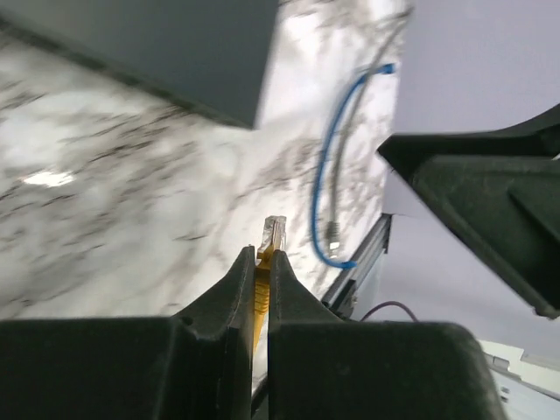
Compared with the spot at pixel (133, 218), is the spot at pixel (318, 23) closer to the camera?
Answer:
no
Now find how far the spot at pixel (318, 23) is from the spot at pixel (416, 247).
Answer:
53.4 cm
How far back from the lens is the spot at pixel (416, 247)?
Answer:
69.2 cm
Is the spot at pixel (164, 304) out past 10 cm from the camera?
Answer:
yes
